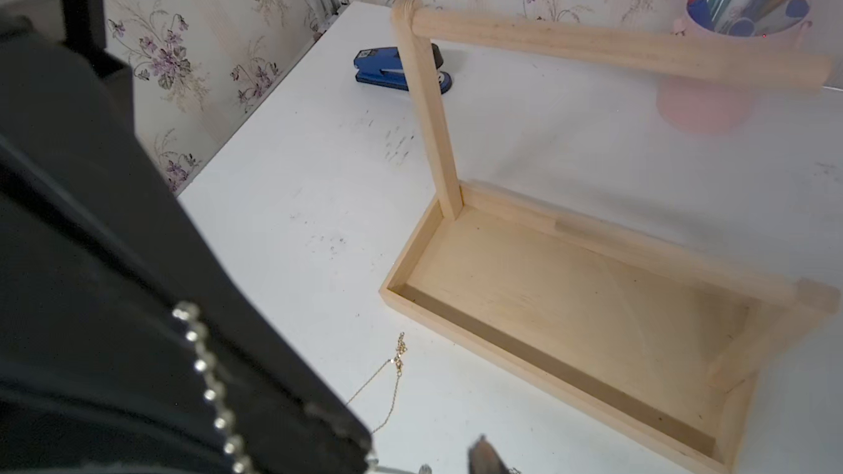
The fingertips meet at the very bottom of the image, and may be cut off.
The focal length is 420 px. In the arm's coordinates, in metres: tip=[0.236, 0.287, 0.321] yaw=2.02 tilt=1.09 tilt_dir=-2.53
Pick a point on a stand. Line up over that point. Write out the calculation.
Stand: at (437, 132)
Going straight down, the gripper lands at: (375, 465)
Offset right in the picture ~ 0.005 m
Offset up in the picture ~ 0.271 m
Picture right, in the arm's axes = (cos(yaw), sin(yaw)) = (cos(2.02), sin(2.02)) = (-0.434, 0.901)
Picture up, in the arm's axes = (-sin(yaw), cos(yaw)) = (-0.901, -0.434)
Move = offset right * picture right + offset up * picture up = 0.005 * (-0.434, 0.901) + 0.271 * (-0.901, -0.434) = (-0.246, -0.113) m
New position = tip + move = (0.236, 0.287) + (-0.246, -0.113) = (-0.010, 0.174) m
Length of the move = sqrt((-0.246)**2 + (-0.113)**2) = 0.271 m
Lined up already (within 0.02 m)? 0.271 >= 0.02, so no
